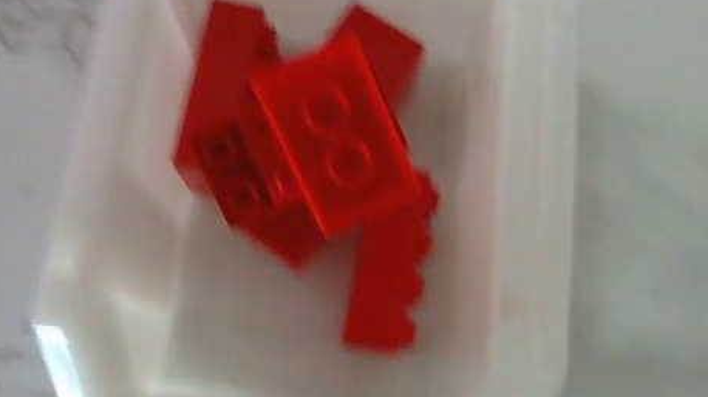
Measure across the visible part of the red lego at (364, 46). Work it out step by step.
Actual span ≈ 3.4 cm
Edge pixels: (337, 28), (415, 80)
Apparent span = √((415 − 337)² + (80 − 28)²) = 94 px
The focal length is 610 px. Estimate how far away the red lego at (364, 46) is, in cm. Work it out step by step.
Depth = focal length × actual span / apparent span = 610 × 3.4 / 94 = 22.1 cm
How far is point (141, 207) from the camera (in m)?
0.178
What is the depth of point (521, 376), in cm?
15.8
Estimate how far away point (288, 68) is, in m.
0.167
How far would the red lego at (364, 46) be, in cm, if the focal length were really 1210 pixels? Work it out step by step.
Depth = focal length × actual span / apparent span = 1210 × 3.4 / 94 = 43.8 cm
